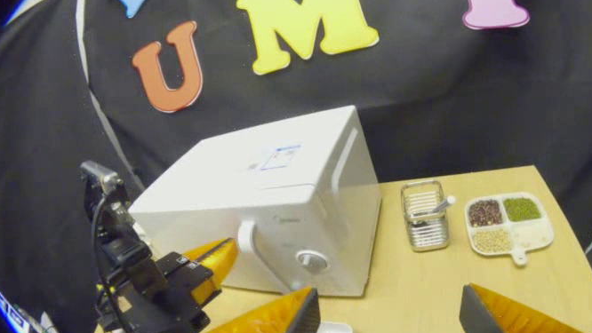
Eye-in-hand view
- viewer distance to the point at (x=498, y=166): 644 mm
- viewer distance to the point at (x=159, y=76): 906 mm
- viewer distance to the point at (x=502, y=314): 81 mm
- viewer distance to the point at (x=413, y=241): 473 mm
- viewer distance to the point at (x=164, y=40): 828 mm
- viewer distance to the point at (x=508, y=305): 85 mm
